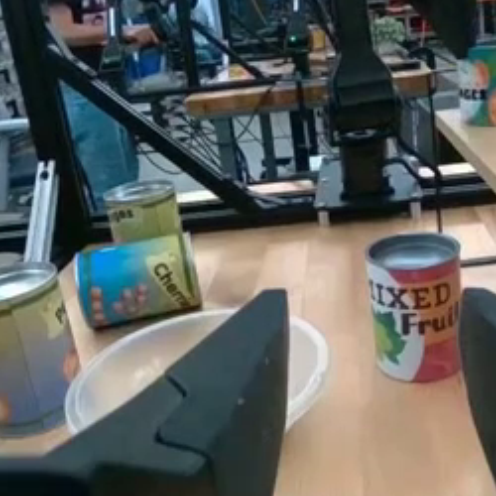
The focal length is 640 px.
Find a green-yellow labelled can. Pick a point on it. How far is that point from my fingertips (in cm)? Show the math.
Where the fingertips would meet: pixel (384, 322), depth ≈ 10.9 cm
Green-yellow labelled can: pixel (141, 207), depth ≈ 58.9 cm
Forward = object depth − fingertip depth = 58.9 − 10.9 = 48.0 cm
Right of the fingertips ≈ -17.6 cm
Down from the fingertips ≈ -2.3 cm
Straight-line distance = √(forward² + right² + down²) = √(48.0² + (-17.6)² + (-2.3)²) = 51.2 cm
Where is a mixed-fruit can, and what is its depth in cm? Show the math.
Pixel: (411, 260)
Opposite edges: (412, 234), (419, 381)
Span in pixels = √((419 − 412)² + (381 − 234)²) = 147 px
Physical span ≈ 10.0 cm
Distance = focal length × physical span ÷ span in pixels = 640 × 10.0 ÷ 147 = 43.5 cm
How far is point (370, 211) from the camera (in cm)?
74.6
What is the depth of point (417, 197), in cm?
74.1
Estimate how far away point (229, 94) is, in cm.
183.2
